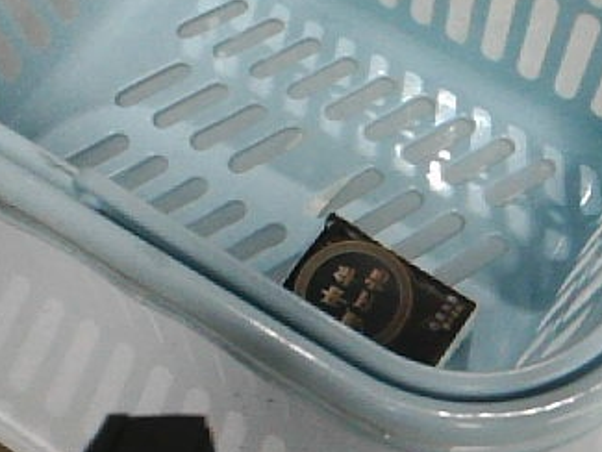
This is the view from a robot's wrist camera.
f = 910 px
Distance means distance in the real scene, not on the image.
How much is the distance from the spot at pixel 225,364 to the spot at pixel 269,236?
2.3 inches
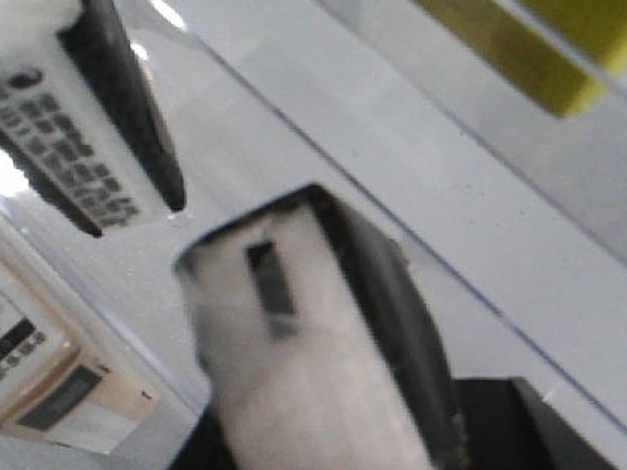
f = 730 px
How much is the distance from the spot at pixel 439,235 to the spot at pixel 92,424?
5.0 inches
